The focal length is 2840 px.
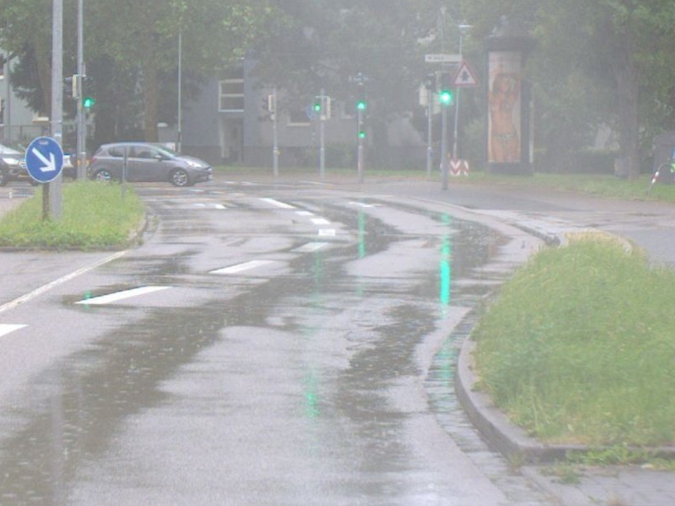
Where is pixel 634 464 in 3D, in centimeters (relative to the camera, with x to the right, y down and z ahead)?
(135, 95, 1308)

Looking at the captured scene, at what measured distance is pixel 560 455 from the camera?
1324cm

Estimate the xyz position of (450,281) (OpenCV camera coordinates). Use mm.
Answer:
(3106, 791, 78352)

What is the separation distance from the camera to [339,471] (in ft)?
43.1

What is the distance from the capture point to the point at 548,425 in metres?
14.1

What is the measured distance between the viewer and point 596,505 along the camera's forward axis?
12.0 meters

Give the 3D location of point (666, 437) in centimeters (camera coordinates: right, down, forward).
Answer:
(153, 86, 1344)

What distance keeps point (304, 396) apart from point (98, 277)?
13.1 meters

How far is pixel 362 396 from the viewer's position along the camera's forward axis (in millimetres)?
16965

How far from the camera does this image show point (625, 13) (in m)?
69.5

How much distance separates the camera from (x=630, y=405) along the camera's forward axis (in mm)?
13946

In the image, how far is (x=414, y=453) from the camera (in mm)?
13931

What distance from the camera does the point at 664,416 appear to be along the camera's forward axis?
45.4ft
